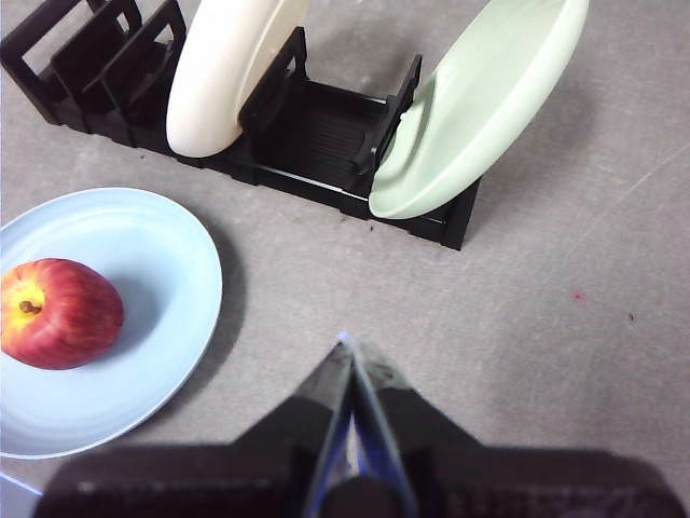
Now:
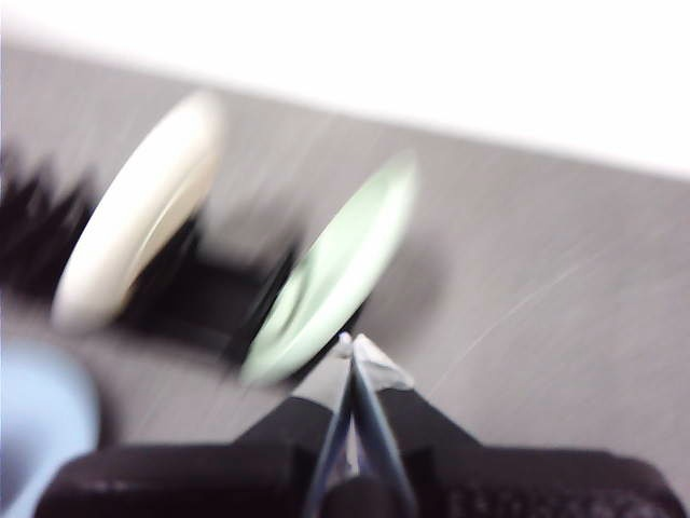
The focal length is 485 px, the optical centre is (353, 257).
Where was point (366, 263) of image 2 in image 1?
[540, 77]
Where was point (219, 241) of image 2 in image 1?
[324, 65]
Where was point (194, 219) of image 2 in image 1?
[296, 39]
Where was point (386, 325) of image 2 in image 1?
[522, 166]
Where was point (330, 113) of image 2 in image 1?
out of view
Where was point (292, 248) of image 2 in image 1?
[416, 67]
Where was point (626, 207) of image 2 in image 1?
out of view
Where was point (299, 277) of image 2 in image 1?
[419, 109]
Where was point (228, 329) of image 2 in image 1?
[341, 169]
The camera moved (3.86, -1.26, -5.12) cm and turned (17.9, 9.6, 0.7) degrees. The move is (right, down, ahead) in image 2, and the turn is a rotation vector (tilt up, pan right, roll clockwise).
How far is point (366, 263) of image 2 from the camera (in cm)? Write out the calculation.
Same point in image 1: (540, 77)
Lens distortion: small
With the camera's turn undone = (540, 77) rotated by (-17.9, -9.6, -0.7) degrees = (442, 239)
Parallax in x = 442 - 366 = 76 px
Pixels from centre = 442 - 353 = 89 px
Depth = (focal length * move right - pixels from centre * move ahead) / parallax = (485 * 3.86 - 89 * (-5.12)) / 76 = (1872.1 - (-455.68)) / 76 = 2327.78 / 76 = 30.6 cm
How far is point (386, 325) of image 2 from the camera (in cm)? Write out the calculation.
Same point in image 1: (522, 166)
Lens distortion: small
With the camera's turn undone = (522, 166) rotated by (-17.9, -9.6, -0.7) degrees = (433, 318)
Parallax in x = 433 - 386 = 47 px
Pixels from centre = 433 - 353 = 80 px
Depth = (focal length * move right - pixels from centre * move ahead) / parallax = (485 * 3.86 - 80 * (-5.12)) / 47 = (1872.1 - (-409.6)) / 47 = 2281.7 / 47 = 48.5 cm
